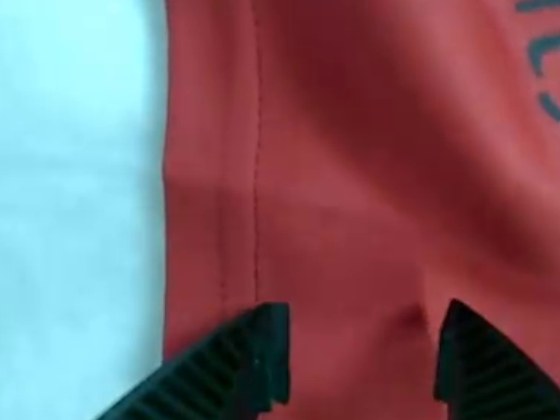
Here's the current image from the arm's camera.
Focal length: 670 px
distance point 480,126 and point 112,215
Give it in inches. 3.0in
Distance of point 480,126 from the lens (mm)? 125mm
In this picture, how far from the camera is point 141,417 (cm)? 10.0cm
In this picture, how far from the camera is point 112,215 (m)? 0.140m
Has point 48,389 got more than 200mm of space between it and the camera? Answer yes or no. No
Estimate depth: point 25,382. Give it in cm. 15.0cm
